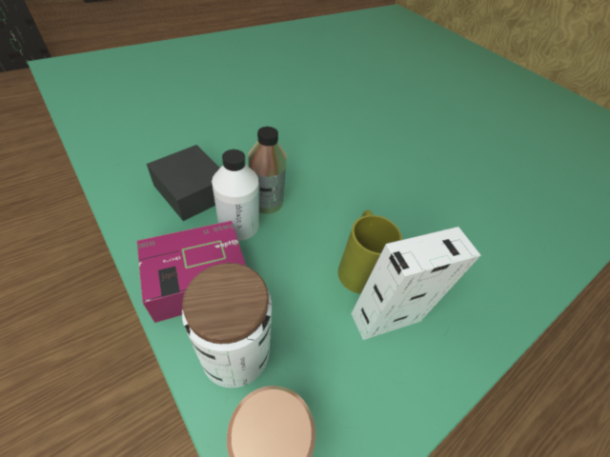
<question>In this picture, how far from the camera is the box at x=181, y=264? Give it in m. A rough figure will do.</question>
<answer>0.42 metres</answer>
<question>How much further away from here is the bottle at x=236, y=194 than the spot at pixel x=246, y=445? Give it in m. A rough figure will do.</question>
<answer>0.18 metres</answer>
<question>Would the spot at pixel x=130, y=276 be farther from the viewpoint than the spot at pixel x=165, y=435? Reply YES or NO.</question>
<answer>NO</answer>
